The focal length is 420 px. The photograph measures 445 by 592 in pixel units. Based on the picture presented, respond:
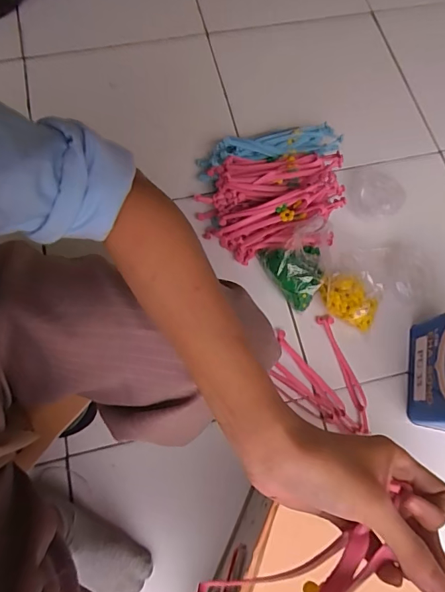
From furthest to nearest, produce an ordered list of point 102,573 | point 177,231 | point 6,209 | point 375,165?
1. point 375,165
2. point 102,573
3. point 177,231
4. point 6,209

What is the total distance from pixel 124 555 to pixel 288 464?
0.467m

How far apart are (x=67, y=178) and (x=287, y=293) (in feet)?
1.661

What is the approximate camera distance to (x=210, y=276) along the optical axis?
283 millimetres

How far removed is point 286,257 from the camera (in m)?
0.693

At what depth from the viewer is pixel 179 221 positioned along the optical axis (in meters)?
0.297

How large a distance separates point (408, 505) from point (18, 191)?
283mm

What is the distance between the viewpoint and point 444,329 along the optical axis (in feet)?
2.068

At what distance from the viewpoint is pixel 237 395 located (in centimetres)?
25.8

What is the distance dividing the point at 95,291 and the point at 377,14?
3.184ft

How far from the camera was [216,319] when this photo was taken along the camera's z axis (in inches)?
10.68

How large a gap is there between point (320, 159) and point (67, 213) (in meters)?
0.530

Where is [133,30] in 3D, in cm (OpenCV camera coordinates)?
(-22.4, -66.9, 100.5)

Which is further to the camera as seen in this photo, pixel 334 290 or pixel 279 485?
pixel 334 290

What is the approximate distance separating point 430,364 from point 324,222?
0.894ft

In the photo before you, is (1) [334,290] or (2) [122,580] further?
(1) [334,290]

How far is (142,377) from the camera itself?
326mm

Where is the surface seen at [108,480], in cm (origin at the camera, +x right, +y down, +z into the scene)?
(-17.3, 27.6, 64.7)

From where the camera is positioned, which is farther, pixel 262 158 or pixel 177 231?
pixel 262 158

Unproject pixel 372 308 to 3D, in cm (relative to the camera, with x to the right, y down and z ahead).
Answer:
(24.9, 1.8, 71.4)

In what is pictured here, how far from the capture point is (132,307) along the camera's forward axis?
330 millimetres

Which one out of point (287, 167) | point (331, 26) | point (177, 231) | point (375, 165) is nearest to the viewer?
point (177, 231)

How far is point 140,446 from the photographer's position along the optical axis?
2.162 feet
